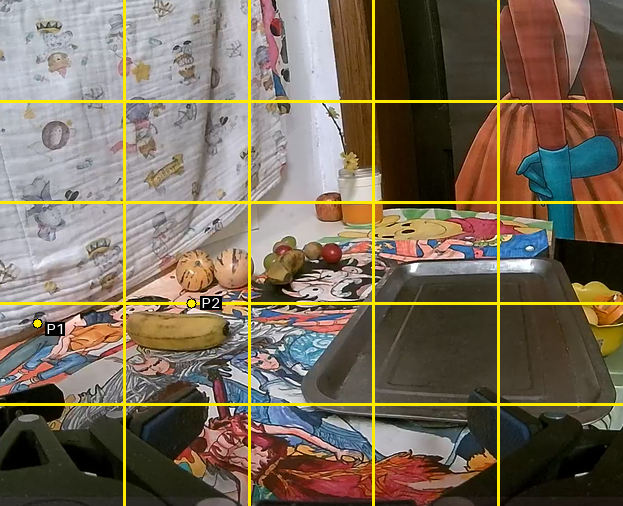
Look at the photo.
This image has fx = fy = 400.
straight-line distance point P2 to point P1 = 19.7 cm
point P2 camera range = 47.6 cm
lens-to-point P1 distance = 39.6 cm
